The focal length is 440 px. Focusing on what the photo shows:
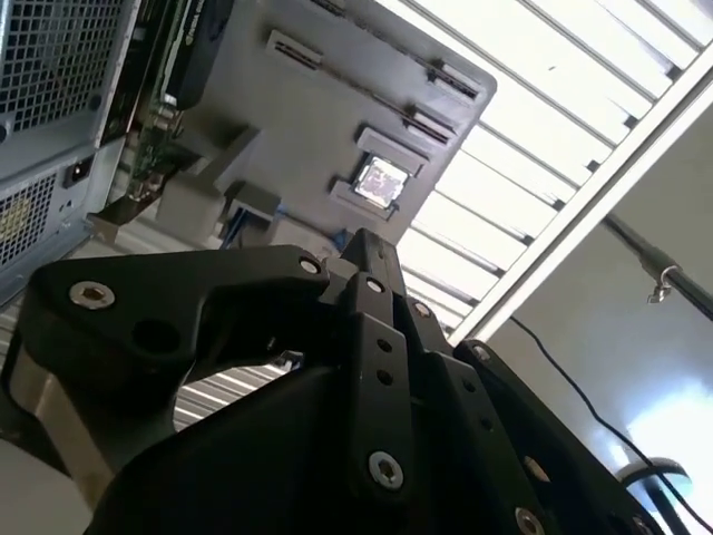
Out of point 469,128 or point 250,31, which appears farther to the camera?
point 469,128

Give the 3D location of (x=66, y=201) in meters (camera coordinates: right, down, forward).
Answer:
(-0.224, -0.051, 0.338)

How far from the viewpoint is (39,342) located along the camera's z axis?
0.220 feet

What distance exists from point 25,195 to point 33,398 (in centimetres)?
26.6

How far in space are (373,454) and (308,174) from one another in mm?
313

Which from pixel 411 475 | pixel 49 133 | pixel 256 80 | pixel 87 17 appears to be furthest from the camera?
pixel 256 80

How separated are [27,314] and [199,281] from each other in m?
0.028

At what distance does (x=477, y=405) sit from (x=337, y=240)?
0.302 metres

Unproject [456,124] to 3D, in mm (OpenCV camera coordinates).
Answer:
(76, -107, 331)

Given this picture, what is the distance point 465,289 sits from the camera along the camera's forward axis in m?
0.420

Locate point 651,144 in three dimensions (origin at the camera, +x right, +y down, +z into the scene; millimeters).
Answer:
(233, -96, 343)

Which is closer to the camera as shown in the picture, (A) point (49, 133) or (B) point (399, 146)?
(A) point (49, 133)

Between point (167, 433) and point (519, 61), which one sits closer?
point (167, 433)

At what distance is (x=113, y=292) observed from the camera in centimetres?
7.3

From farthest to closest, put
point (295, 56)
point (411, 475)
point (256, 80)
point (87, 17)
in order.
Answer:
1. point (256, 80)
2. point (295, 56)
3. point (87, 17)
4. point (411, 475)

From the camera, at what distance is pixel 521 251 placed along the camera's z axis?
0.397 metres

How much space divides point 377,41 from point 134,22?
0.506 ft

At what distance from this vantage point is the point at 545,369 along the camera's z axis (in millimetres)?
1491

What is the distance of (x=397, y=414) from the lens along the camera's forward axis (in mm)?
73

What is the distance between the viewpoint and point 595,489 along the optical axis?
3.14 inches

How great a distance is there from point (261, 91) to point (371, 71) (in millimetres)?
82

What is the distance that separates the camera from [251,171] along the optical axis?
35.6cm

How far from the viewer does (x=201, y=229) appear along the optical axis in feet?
0.763
